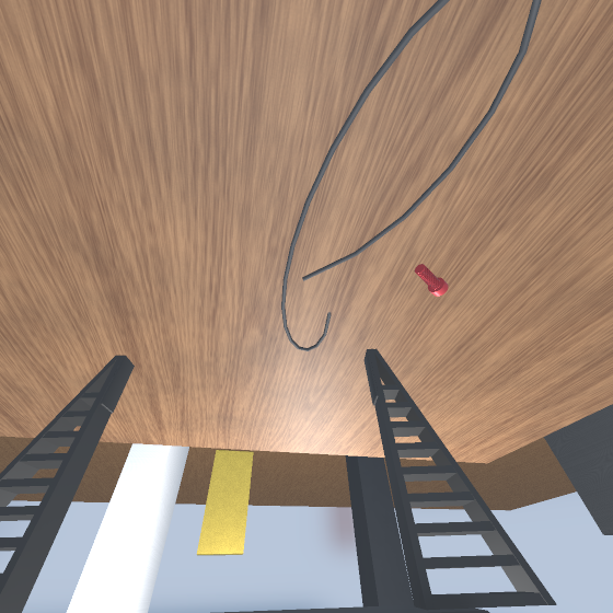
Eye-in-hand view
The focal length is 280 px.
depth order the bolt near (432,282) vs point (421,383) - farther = point (421,383)
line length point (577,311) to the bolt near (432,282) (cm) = 14.7
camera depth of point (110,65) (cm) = 12.1
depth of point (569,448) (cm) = 170.8
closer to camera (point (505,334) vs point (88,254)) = point (88,254)
